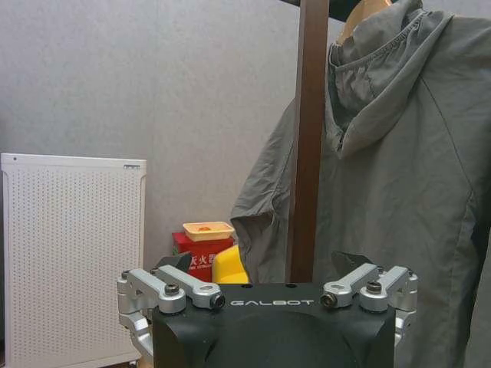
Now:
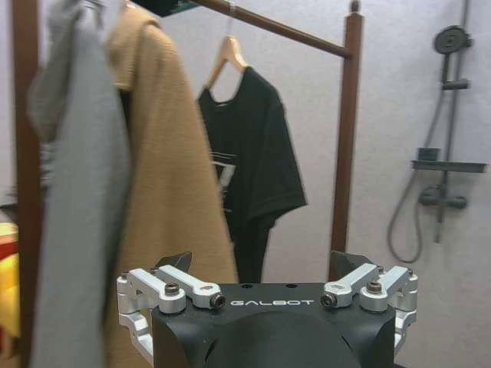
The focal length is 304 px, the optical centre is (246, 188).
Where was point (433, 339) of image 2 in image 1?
out of view
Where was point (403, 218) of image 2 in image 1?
out of view
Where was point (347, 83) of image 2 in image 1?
out of view
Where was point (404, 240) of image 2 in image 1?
out of view
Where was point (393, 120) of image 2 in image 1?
out of view
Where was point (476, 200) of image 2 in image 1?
out of view
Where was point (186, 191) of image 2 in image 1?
out of view
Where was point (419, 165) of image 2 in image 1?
out of view
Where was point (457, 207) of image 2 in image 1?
out of view
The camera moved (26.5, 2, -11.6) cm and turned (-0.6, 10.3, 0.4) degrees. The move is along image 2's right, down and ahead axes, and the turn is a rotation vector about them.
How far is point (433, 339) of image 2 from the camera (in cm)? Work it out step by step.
Same point in image 1: out of view, so can't triangulate
Depth ≈ 151.8 cm
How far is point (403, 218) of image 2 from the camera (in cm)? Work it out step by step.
Same point in image 1: out of view, so can't triangulate
Depth ≈ 156.4 cm
